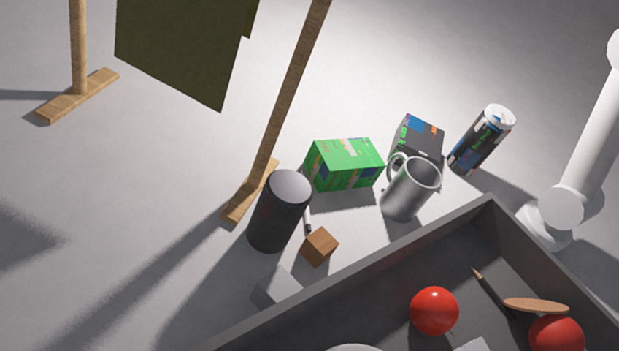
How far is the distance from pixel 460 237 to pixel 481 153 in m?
0.183

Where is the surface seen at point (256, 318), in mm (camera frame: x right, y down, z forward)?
(-60, 162, 515)

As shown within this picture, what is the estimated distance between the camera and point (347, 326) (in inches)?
24.76

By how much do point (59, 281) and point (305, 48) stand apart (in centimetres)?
40.3

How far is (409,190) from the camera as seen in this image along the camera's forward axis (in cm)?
74.5

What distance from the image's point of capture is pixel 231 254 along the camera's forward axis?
64.7 centimetres

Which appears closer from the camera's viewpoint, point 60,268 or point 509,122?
point 60,268

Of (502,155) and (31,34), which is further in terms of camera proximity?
(502,155)

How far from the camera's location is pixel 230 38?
557 mm

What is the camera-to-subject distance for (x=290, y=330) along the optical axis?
597 millimetres

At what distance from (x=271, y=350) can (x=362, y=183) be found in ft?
1.145

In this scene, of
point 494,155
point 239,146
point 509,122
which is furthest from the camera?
point 494,155

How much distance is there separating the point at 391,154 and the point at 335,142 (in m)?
0.151

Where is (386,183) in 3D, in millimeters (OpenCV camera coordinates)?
(145, 14, 857)

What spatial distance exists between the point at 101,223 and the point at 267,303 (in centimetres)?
24.8

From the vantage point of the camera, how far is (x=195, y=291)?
59.2 cm

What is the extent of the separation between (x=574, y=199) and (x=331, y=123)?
464 mm

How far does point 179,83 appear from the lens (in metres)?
0.629

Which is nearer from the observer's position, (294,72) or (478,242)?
(294,72)

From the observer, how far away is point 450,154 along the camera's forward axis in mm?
949

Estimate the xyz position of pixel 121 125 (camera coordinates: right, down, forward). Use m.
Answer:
(-0.303, -0.081, 0.735)

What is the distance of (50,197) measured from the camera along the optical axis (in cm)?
61.1

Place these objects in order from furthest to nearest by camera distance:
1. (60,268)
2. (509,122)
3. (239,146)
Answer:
1. (509,122)
2. (239,146)
3. (60,268)
